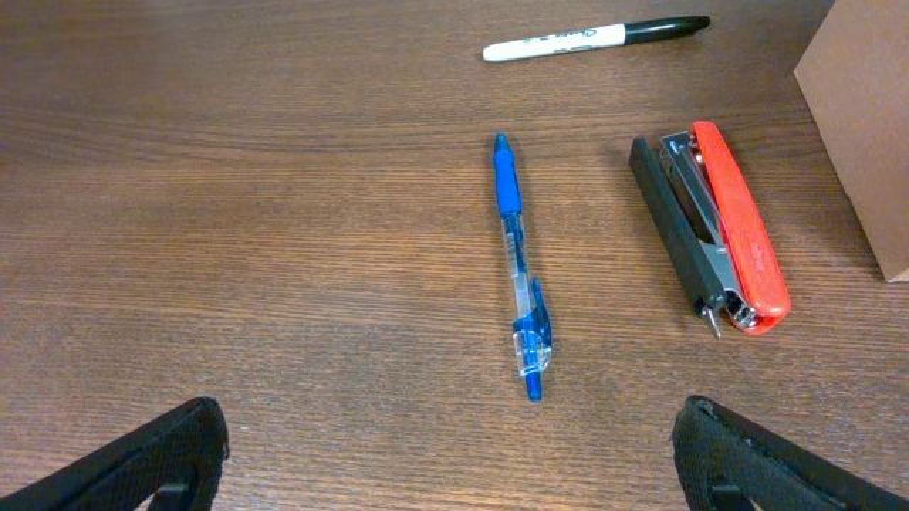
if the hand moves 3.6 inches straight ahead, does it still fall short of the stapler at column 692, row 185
yep
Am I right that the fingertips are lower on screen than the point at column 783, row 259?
yep
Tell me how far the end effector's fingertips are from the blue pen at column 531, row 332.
roughly 4.1 inches
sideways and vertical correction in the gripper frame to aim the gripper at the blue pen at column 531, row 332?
1.3 inches right and 1.6 inches down
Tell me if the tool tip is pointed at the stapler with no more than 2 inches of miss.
nope
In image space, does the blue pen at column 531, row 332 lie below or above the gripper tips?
above
